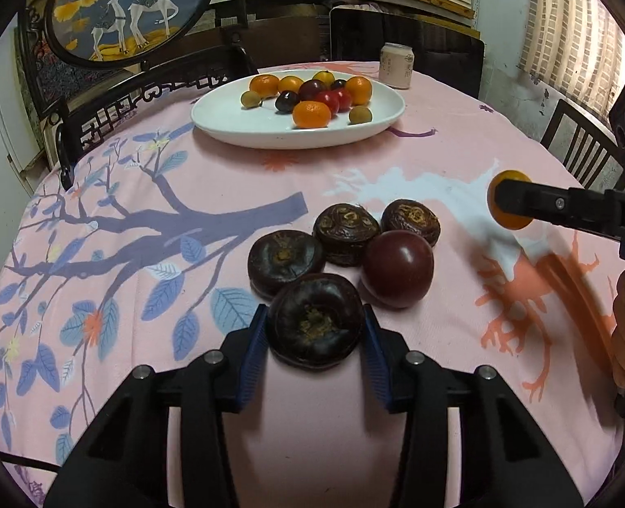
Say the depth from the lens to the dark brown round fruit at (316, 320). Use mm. roughly 101 millimetres
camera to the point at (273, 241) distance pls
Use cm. roughly 13.1 centimetres
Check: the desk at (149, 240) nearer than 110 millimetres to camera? no
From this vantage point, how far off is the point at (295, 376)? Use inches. roughly 4.3 inches
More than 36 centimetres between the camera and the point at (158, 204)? no
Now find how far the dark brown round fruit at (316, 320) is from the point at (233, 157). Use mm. roughly 185 millimetres
